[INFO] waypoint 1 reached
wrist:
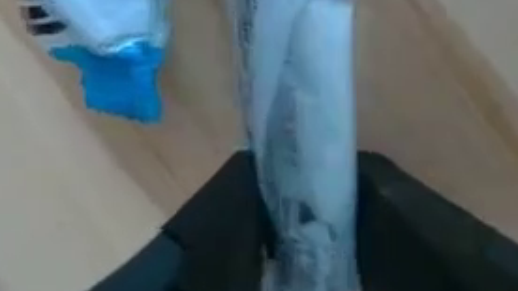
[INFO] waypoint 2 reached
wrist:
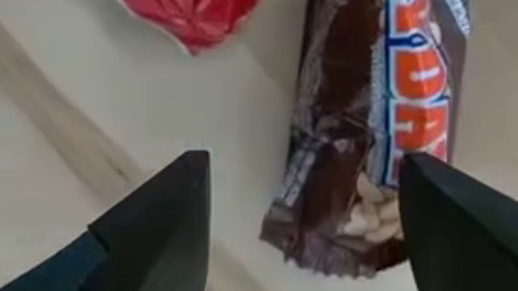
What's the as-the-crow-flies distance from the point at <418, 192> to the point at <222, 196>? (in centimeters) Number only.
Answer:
6.0
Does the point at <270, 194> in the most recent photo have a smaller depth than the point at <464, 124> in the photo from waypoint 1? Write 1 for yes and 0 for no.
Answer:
0
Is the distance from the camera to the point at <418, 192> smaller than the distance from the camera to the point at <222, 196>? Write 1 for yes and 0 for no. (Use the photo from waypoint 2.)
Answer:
1
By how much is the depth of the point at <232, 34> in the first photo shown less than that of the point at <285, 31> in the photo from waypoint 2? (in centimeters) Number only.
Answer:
4.4
